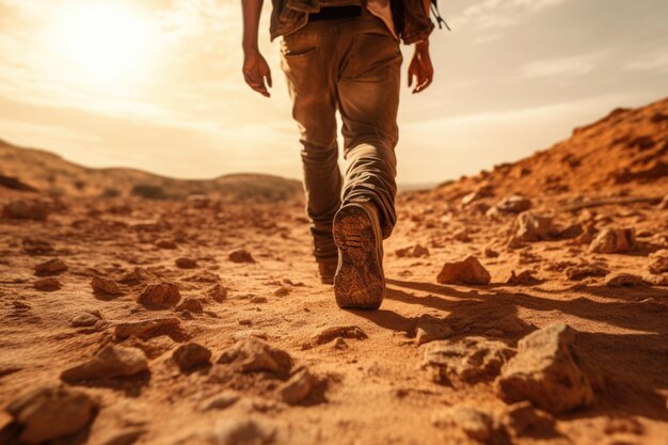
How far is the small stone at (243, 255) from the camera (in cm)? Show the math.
Endpoints: (228, 258), (253, 258)
Physical size ≈ 17.1 cm
Apparent size = 253 - 228 = 25 px
Focal length ≈ 410 px
Distance from the camera = focal length × physical size / apparent size = 410 × 17.1 / 25 = 280.4 cm
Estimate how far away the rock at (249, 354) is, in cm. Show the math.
Endpoints: (224, 350), (288, 372)
Physical size ≈ 14.7 cm
Apparent size = √((288 - 224)² + (372 - 350)²) = 68 px
Distance from the camera = focal length × physical size / apparent size = 410 × 14.7 / 68 = 88.6 cm
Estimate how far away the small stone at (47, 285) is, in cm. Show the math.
Endpoints: (33, 284), (62, 284)
Physical size ≈ 11.3 cm
Apparent size = 62 - 33 = 29 px
Distance from the camera = focal length × physical size / apparent size = 410 × 11.3 / 29 = 159.8 cm
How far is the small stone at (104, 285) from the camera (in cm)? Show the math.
Endpoints: (90, 284), (121, 289)
Physical size ≈ 12.3 cm
Apparent size = √((121 - 90)² + (289 - 284)²) = 31 px
Distance from the camera = focal length × physical size / apparent size = 410 × 12.3 / 31 = 162.7 cm
